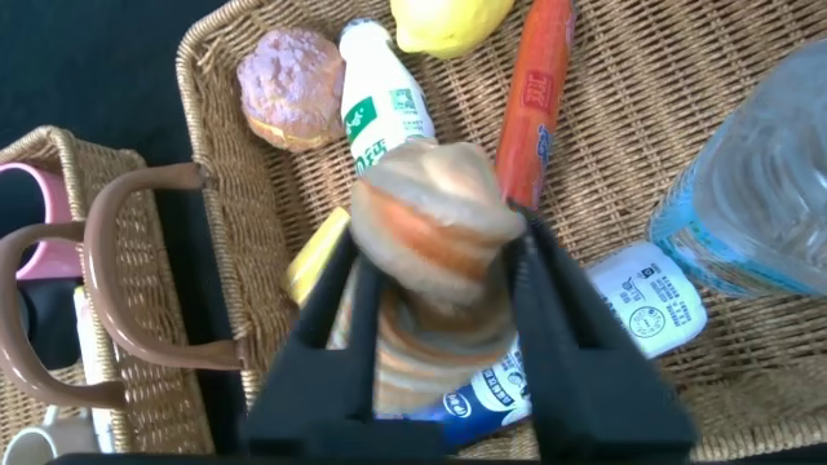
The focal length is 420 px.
**Question:** Please work out how wide the bread @ <291, 71> is. Answer in a sentence.
**Answer:** It measures about 0.061 meters.

**Question:** what is distance of the bread @ <291, 71> to the camera
Tell me briefly.
**Answer:** Close to 0.247 meters.

